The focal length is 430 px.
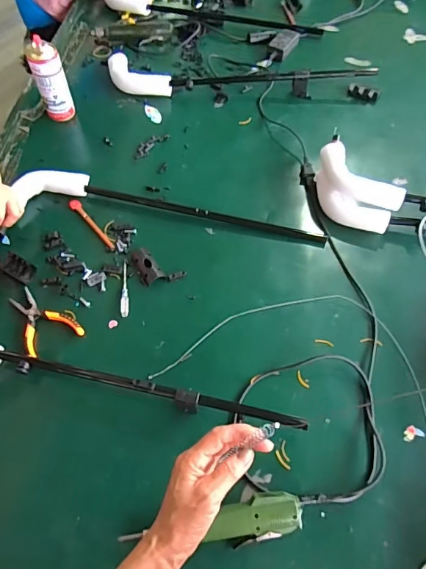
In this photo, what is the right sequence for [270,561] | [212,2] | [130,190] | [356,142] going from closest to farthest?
1. [270,561]
2. [130,190]
3. [356,142]
4. [212,2]

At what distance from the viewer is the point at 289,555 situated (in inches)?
23.69

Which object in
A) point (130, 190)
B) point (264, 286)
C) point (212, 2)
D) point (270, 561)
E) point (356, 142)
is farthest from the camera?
point (212, 2)

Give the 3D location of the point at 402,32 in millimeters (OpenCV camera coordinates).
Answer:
(554, -737, 1249)

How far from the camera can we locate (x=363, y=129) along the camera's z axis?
3.509ft

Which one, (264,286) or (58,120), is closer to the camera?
(264,286)

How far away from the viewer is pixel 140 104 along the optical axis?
1084mm

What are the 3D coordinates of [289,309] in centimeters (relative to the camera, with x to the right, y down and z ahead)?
(14.3, 4.6, 79.5)

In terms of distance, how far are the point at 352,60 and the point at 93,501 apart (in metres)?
1.23

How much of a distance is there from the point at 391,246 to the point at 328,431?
402mm

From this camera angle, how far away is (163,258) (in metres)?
0.84

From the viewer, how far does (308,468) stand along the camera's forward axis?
0.65 metres

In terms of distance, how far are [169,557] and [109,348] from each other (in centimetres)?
42.7

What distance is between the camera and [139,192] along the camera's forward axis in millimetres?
938

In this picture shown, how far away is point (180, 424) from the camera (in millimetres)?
693

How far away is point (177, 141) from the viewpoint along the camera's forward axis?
1.02 m

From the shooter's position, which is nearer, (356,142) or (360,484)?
(360,484)

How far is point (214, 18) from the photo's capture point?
1293mm

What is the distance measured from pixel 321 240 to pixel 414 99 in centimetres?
55.0

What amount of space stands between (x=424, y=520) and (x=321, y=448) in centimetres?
16.7

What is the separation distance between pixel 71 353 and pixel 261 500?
1.301 ft

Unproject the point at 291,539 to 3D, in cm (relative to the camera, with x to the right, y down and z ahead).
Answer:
(11.3, 36.5, 61.0)

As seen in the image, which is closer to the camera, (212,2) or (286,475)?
(286,475)
